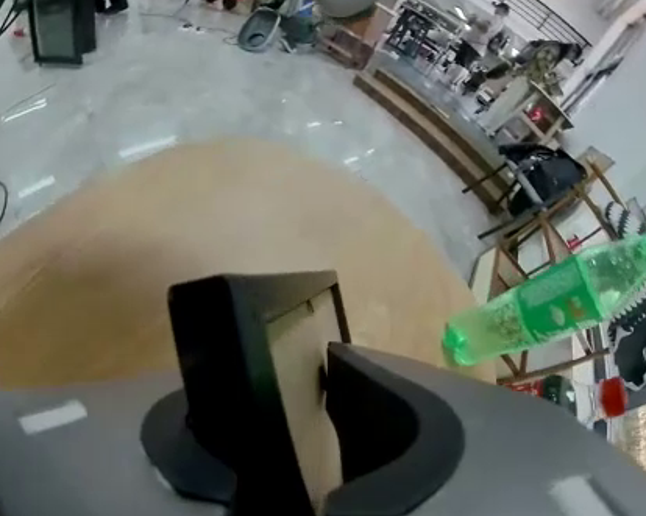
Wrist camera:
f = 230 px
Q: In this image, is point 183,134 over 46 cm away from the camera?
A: Yes.
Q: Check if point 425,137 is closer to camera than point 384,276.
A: No.
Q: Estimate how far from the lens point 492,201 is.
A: 177.9 cm.
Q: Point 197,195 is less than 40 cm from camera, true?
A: Yes.
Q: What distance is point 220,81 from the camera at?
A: 110.1 cm.
